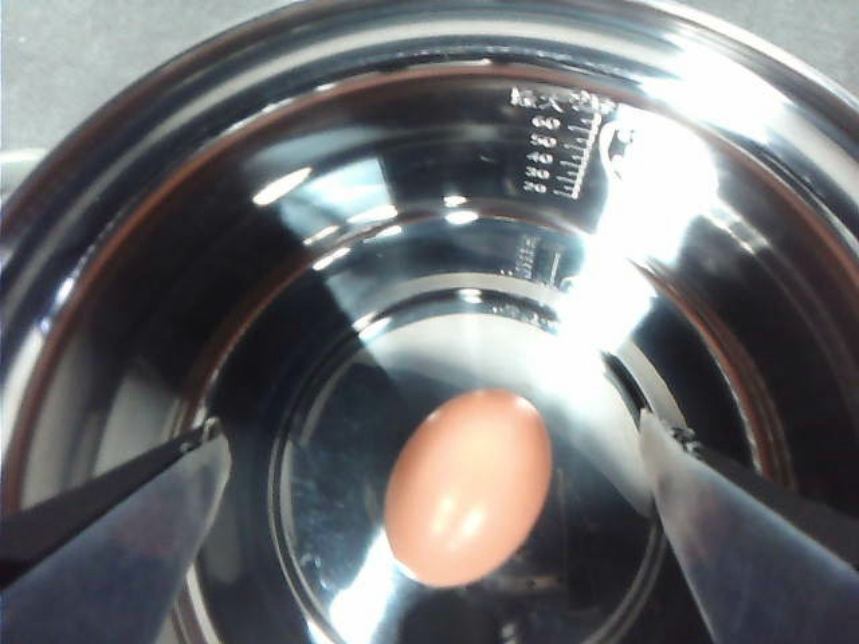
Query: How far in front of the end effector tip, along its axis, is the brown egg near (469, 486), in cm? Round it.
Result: 2 cm.
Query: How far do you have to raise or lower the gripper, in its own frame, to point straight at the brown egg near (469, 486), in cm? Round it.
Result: 3 cm down.
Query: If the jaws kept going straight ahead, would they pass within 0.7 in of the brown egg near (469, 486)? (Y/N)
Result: N.
